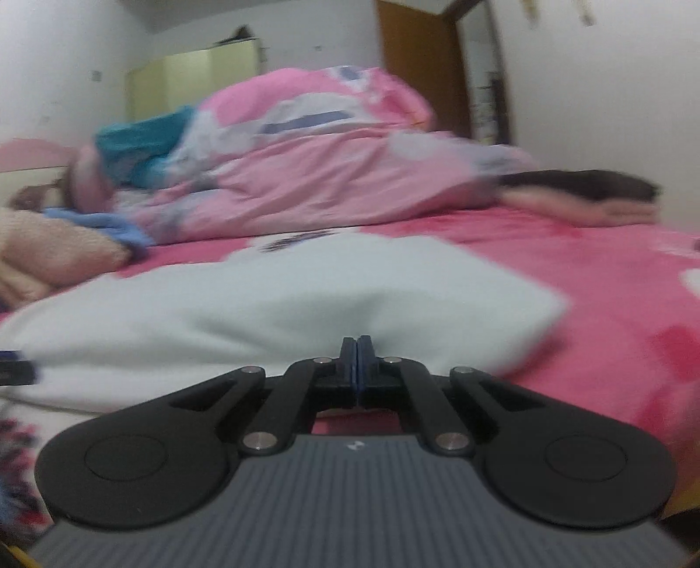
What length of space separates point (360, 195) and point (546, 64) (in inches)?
63.96

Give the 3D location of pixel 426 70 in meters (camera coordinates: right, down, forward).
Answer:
(0.596, -1.687, 2.328)

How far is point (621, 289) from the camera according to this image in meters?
0.224

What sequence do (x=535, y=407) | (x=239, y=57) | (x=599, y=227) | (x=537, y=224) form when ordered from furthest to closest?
1. (x=239, y=57)
2. (x=537, y=224)
3. (x=599, y=227)
4. (x=535, y=407)

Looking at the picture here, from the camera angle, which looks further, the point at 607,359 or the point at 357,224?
the point at 357,224

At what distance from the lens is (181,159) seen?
0.821 m

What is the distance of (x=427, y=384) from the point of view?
0.083 metres

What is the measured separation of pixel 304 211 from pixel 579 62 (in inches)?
62.45

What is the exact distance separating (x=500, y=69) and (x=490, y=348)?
2364 millimetres

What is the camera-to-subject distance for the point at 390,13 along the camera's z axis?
6.675 ft

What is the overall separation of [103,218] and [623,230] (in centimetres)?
98.0

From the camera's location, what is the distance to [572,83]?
46.90 inches

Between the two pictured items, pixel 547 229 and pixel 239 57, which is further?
pixel 239 57

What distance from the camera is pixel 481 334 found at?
15.5 centimetres

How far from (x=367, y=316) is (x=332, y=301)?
21 mm

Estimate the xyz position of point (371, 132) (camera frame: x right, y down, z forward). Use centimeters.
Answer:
(3.8, -32.1, 70.8)

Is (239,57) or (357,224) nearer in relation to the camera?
(357,224)

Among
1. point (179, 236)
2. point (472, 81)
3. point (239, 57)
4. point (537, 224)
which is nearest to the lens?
point (537, 224)

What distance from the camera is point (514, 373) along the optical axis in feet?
0.530

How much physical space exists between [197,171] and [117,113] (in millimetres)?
1770

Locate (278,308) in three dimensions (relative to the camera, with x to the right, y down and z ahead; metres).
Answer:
(-0.042, 0.020, 0.175)

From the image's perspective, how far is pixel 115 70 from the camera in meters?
1.559

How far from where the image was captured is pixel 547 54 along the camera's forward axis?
1.286 m
